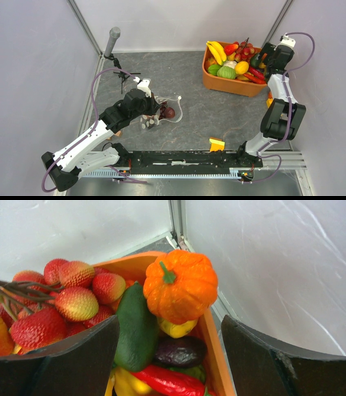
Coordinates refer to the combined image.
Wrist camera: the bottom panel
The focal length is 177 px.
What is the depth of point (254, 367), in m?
0.090
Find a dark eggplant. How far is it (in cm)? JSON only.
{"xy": [179, 351], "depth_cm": 22.5}
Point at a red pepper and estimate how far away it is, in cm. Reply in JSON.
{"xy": [172, 381], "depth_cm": 20.4}
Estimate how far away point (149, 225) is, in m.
0.434
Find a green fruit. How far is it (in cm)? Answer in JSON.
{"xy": [136, 326], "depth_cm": 18.5}
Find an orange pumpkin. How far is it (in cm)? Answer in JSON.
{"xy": [182, 292], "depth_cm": 16.0}
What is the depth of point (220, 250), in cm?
33.4
